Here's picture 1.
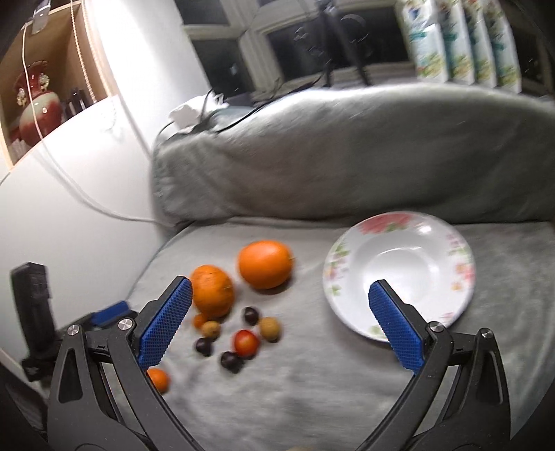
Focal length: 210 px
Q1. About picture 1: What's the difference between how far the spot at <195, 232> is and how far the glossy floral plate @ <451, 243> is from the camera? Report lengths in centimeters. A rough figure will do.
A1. 26

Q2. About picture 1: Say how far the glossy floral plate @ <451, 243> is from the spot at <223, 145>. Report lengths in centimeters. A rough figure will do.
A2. 35

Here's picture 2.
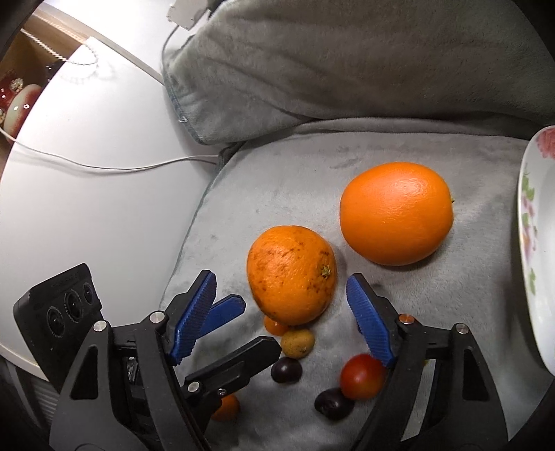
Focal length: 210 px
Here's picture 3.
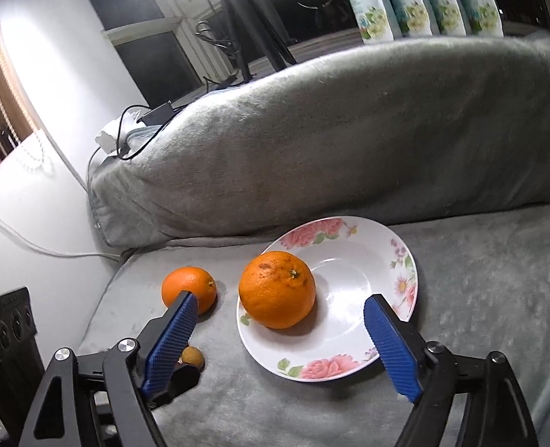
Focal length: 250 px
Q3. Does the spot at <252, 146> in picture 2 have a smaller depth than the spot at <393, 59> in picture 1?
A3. yes

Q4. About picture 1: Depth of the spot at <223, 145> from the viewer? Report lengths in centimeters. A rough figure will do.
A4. 31

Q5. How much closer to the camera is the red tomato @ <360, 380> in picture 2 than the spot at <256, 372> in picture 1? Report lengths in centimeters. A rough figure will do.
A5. 10

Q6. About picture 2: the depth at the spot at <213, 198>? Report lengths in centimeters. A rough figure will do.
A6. 34

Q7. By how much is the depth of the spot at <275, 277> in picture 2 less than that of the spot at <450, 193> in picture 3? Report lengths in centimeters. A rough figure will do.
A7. 10

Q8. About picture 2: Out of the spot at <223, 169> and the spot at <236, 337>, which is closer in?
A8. spot at <236, 337>

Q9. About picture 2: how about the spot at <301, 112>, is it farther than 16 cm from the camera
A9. yes

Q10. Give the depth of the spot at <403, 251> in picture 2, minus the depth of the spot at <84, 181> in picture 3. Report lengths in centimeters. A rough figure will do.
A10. -33

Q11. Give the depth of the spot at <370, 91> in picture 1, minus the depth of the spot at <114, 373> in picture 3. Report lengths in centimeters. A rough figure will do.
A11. 15

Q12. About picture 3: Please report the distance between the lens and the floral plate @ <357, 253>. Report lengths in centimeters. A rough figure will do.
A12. 25

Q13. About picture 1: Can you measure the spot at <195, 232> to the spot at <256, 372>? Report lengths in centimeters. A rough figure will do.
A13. 34

